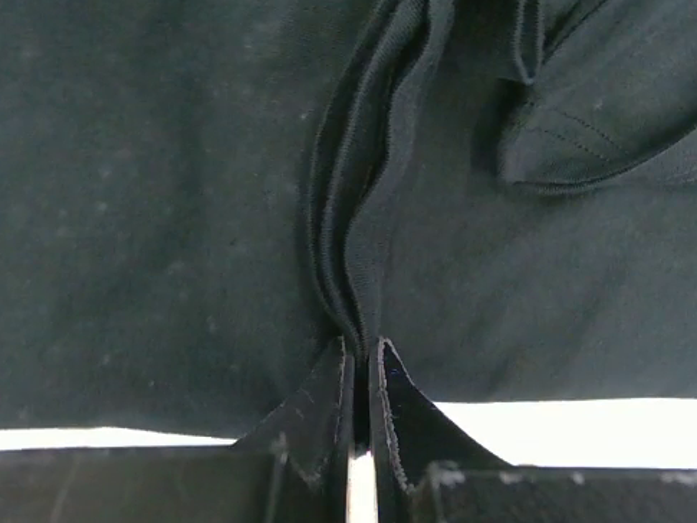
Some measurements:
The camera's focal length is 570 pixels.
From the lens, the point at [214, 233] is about 5.8 inches away.
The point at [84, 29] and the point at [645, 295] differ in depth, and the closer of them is the point at [84, 29].
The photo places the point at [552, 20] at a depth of 5.5 inches.
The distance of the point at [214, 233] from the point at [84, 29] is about 2.2 inches.
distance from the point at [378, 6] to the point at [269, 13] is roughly 1.0 inches
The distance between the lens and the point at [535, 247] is 6.2 inches.
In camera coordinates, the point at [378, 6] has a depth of 5.4 inches.
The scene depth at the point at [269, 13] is 5.4 inches.
